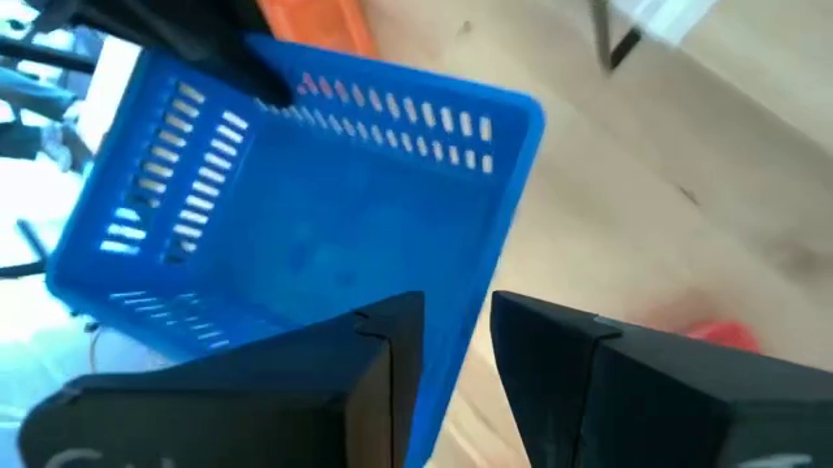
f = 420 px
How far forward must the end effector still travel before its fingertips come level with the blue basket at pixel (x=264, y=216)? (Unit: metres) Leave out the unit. 0.123
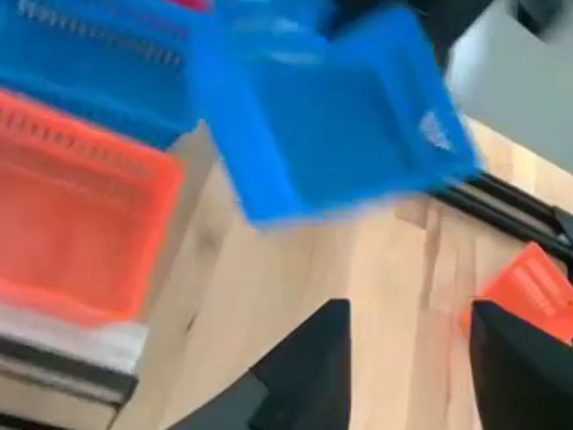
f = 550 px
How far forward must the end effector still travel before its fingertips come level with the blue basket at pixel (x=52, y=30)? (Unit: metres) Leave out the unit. 0.321
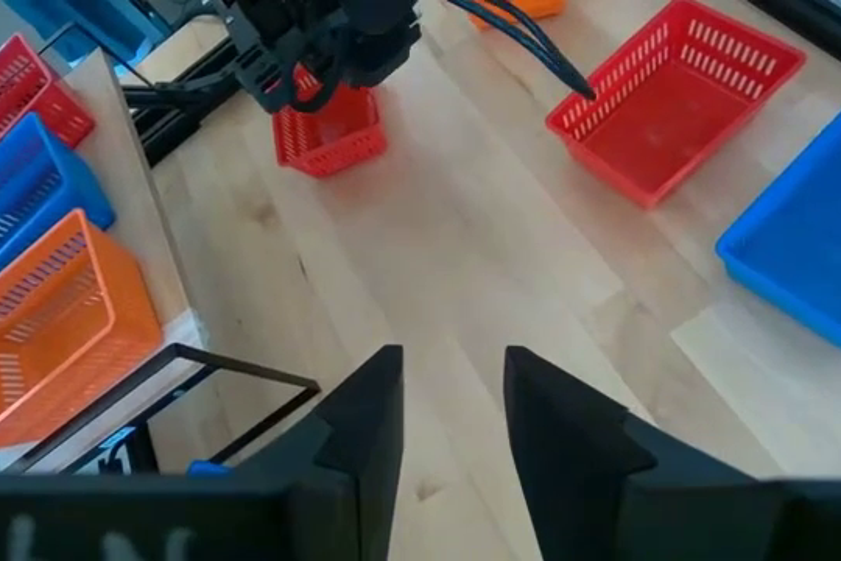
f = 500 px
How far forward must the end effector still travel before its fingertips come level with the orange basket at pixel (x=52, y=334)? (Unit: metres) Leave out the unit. 0.268
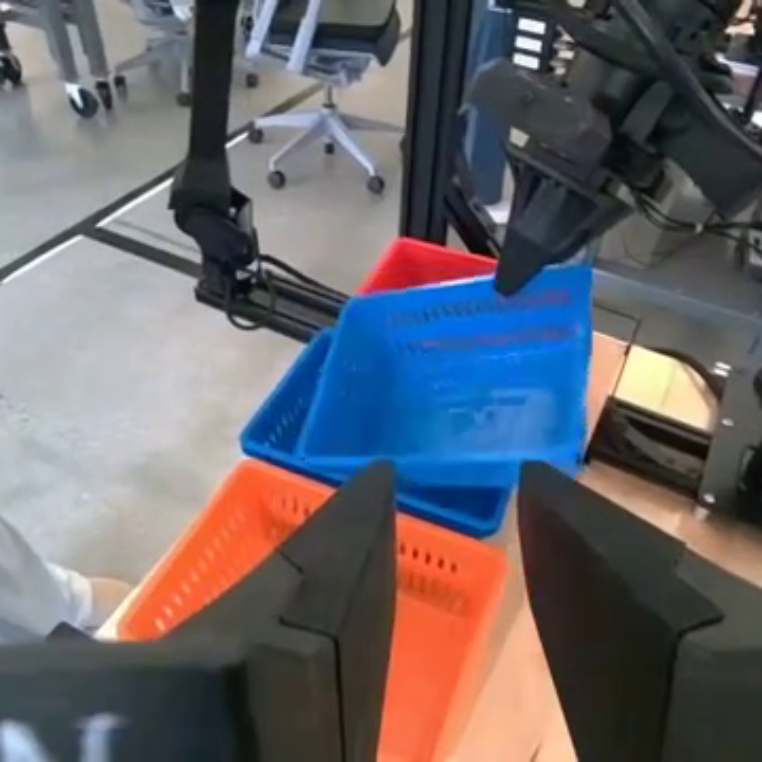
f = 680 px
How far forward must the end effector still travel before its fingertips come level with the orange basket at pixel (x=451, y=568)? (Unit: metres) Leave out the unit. 0.190
